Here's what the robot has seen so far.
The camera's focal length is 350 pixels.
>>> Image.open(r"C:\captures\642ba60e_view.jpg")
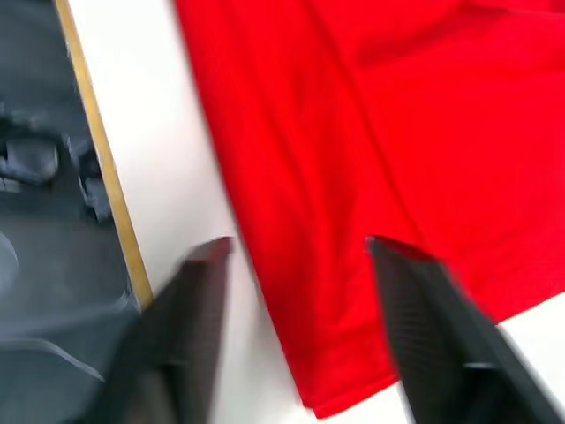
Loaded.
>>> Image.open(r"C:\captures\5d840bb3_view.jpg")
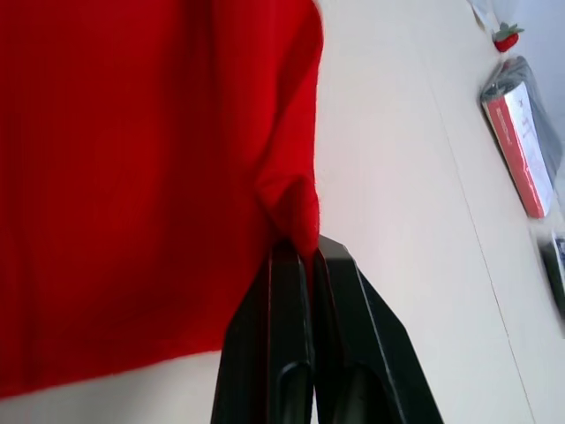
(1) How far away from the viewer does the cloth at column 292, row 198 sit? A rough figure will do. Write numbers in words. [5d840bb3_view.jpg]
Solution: Nine centimetres.
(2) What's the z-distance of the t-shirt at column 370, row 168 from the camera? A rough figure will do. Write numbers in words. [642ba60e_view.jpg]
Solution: Fifteen centimetres.
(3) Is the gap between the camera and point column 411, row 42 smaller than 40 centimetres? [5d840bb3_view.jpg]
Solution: Yes.
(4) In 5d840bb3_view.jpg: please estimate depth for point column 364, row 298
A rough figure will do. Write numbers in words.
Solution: Seven centimetres.
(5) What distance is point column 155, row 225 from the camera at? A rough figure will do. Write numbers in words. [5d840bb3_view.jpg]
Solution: Twelve centimetres.
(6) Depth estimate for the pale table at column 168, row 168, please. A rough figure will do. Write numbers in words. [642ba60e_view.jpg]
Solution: Fourteen centimetres.
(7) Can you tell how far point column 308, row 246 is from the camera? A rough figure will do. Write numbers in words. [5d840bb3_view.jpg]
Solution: Eight centimetres.
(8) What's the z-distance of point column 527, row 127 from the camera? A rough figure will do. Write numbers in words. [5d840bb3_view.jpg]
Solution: Forty centimetres.
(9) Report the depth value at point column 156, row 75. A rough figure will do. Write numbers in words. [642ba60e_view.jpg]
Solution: Fifteen centimetres.
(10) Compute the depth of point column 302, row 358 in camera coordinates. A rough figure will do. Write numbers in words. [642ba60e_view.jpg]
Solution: Twelve centimetres.
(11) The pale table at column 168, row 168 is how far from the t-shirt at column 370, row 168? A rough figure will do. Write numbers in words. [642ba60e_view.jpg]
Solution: Eight centimetres.
